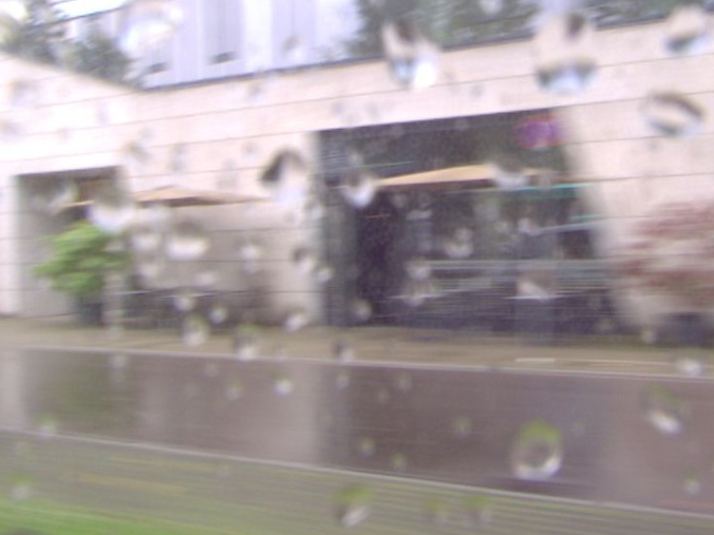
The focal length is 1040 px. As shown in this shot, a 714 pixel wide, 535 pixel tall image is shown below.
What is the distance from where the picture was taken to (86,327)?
22565 millimetres

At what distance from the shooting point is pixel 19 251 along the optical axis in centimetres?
2652

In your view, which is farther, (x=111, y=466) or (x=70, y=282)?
(x=70, y=282)

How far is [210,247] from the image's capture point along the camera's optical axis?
22.4 m

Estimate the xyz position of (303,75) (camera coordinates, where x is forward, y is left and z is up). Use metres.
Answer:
(20.65, 1.00, 3.64)

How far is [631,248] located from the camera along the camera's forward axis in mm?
14571

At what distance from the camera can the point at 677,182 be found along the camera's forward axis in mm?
16006

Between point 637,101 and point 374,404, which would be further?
point 637,101

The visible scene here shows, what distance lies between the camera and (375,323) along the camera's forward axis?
808 inches

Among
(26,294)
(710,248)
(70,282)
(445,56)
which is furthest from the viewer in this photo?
(26,294)

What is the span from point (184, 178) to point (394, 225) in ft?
15.5

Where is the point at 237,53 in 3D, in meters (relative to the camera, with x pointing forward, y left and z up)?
(22.22, 2.47, 4.33)

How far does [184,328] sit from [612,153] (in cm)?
946

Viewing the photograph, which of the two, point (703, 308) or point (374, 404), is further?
point (703, 308)

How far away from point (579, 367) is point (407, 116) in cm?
737

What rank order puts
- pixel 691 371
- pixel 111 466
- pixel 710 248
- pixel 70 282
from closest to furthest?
pixel 111 466
pixel 691 371
pixel 710 248
pixel 70 282

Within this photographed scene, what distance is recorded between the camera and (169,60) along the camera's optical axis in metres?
23.5

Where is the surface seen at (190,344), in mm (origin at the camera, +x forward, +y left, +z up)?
(18329, 2830, -1282)

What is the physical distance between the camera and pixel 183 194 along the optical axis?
19.9 meters

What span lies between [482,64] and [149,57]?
8.84 m

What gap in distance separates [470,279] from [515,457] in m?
10.9

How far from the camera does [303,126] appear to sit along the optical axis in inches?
814

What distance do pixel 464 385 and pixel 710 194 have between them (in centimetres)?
590
